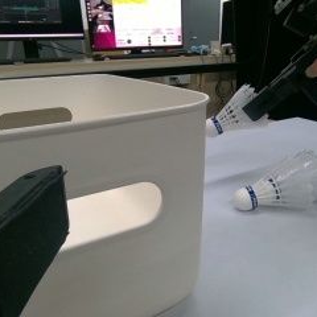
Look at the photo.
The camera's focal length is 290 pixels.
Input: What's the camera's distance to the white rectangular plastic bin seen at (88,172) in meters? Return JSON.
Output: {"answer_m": 0.14}
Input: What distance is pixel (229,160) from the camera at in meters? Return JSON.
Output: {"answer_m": 0.47}
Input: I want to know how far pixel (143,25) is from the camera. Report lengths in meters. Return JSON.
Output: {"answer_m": 1.78}
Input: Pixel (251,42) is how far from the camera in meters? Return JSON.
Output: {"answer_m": 1.47}
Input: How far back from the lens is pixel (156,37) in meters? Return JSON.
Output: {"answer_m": 1.83}
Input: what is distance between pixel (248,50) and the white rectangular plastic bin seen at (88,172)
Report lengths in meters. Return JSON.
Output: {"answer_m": 1.56}
